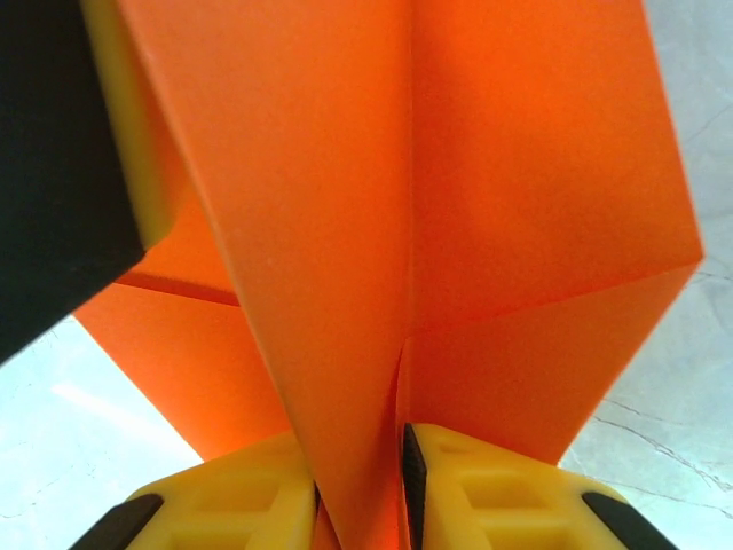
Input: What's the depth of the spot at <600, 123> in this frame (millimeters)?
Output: Its depth is about 75 mm.
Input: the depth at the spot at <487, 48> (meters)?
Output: That's 0.074 m.
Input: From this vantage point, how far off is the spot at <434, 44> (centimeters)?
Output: The camera is 7.5 cm from the spot at <434, 44>.
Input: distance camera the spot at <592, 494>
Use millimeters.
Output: I'd estimate 61 mm.
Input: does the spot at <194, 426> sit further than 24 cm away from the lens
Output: No.
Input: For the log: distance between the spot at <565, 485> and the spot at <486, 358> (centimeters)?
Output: 2.8 cm
